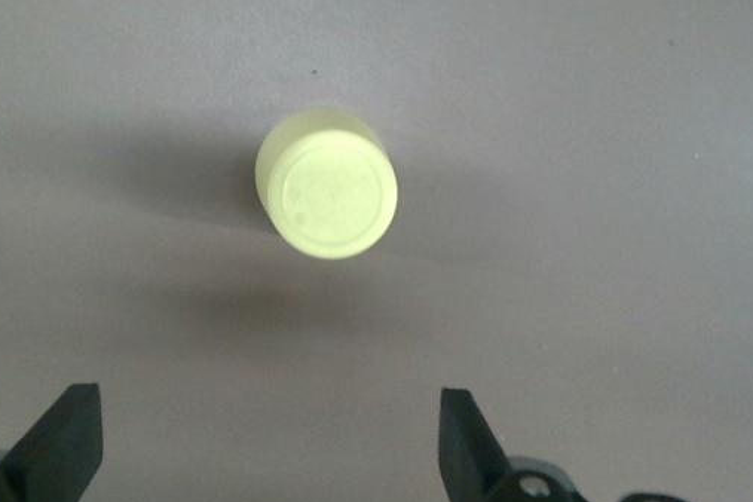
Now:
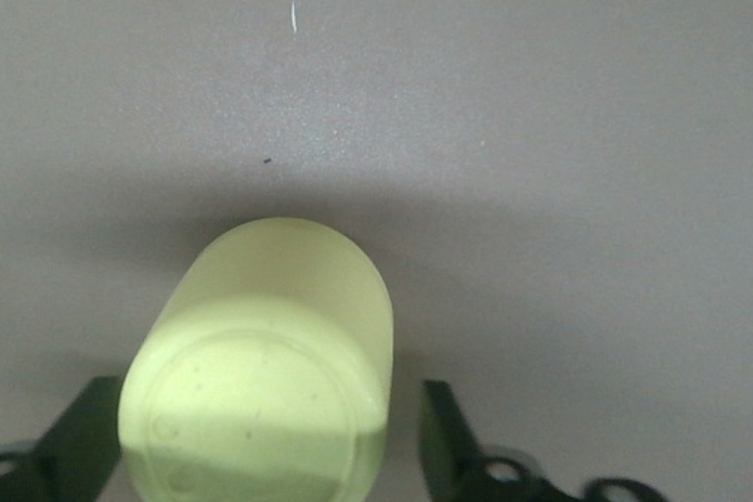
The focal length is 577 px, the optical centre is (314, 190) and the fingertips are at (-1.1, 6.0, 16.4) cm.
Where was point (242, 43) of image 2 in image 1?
out of view
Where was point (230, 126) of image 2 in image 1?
[292, 50]
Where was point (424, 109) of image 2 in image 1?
[410, 42]
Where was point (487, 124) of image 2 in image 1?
[448, 52]
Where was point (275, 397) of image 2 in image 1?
[346, 178]
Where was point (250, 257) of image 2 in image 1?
[320, 121]
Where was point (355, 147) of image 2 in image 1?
[368, 64]
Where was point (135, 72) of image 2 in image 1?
[231, 13]
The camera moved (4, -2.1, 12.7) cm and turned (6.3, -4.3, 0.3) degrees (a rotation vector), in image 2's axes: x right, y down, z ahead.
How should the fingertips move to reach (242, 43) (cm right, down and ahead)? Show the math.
Same point in image 1: out of view, so can't triangulate
Estimated depth ≈ 19.6 cm
Right of the camera = (x − centre x) × depth / focal length = (242 − 314) × 19.6 / 577 = -2.4 cm
Down from the camera = (y − centre y) × depth / focal length = (43 − 190) × 19.6 / 577 = -5.0 cm
Offset = (right, down, depth) − fingertips = (-2.4, -5.0, 19.6) − (-1.1, 6.0, 16.4) = (-1.3, -11.0, 3.2) cm
Between the fingers? no
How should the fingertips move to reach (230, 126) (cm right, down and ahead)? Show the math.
Same point in image 1: (292, 50)
Lens distortion: small
With the camera's turn undone = (292, 50) rotated by (-6.3, 4.3, -0.3) degrees = (335, 116)
Disparity in x = 335 − 230 = 105 px
Pixels from centre = 335 − 314 = 21 px
Depth = (focal length × move right − pixels from centre × move ahead) / disparity = (577 × 4 − 21 × 12.7) / 105 = (2308 − 266.7) / 105 = 2041.3 / 105 = 19.4 cm
Right of the camera = (x − centre x) × depth / focal length = (230 − 314) × 19.4 / 577 = -2.8 cm
Down from the camera = (y − centre y) × depth / focal length = (126 − 190) × 19.4 / 577 = -2.2 cm
Offset = (right, down, depth) − fingertips = (-2.8, -2.2, 19.4) − (-1.1, 6.0, 16.4) = (-1.7, -8.2, 3.0) cm
Between the fingers? no
